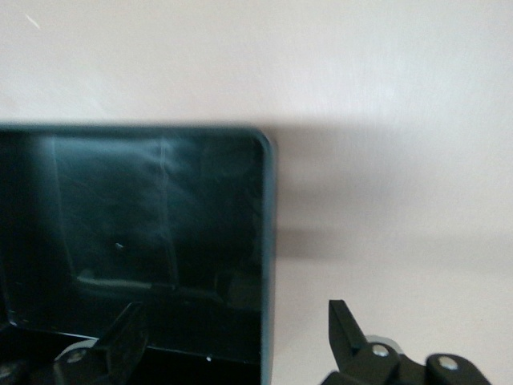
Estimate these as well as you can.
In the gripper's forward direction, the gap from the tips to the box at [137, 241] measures 5 inches.
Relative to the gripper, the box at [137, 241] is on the left.
